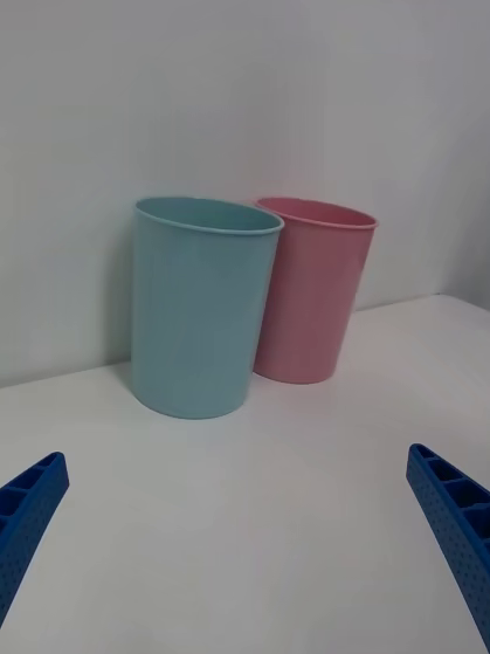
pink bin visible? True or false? true
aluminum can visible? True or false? false
